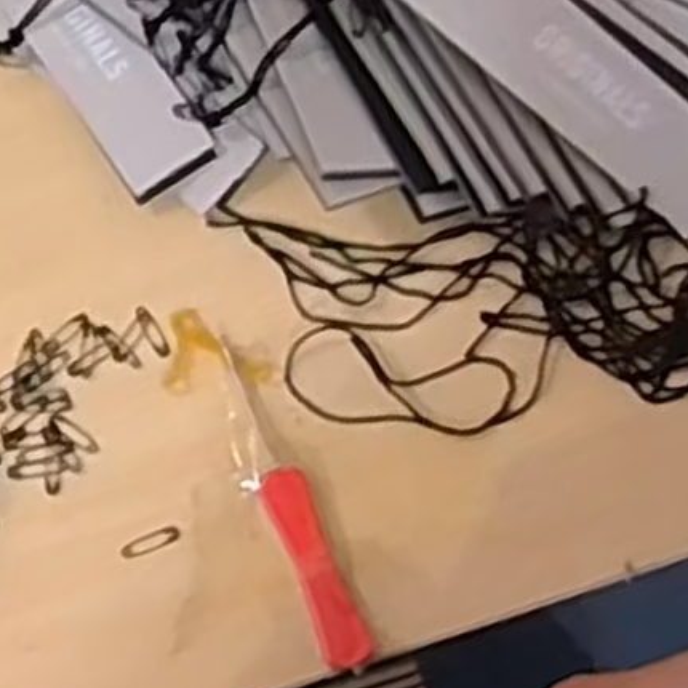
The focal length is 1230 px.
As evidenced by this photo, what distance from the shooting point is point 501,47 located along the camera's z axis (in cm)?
41.3

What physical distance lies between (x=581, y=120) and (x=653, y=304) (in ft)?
0.21

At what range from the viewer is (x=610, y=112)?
0.41 metres

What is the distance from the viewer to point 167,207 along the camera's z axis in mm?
417

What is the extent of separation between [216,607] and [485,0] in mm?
210

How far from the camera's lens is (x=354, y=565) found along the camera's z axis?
1.277 feet

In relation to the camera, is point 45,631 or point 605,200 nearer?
point 45,631

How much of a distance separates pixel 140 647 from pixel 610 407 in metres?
0.17

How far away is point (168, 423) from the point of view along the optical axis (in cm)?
39.5

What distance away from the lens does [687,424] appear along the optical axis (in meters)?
0.42

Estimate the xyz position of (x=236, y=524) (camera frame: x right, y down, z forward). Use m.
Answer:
(-0.035, 0.058, 0.387)

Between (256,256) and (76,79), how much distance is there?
0.09 meters

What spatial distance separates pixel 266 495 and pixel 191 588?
0.125 ft

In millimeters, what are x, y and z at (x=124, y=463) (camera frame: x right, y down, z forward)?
(-71, 39, 391)

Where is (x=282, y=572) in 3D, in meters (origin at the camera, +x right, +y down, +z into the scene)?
(-0.020, 0.072, 0.383)

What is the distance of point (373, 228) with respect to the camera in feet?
1.39

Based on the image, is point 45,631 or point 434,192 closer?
point 45,631

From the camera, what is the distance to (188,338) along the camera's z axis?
15.99 inches

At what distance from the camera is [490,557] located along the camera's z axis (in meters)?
0.40

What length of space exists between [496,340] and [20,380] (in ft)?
0.52
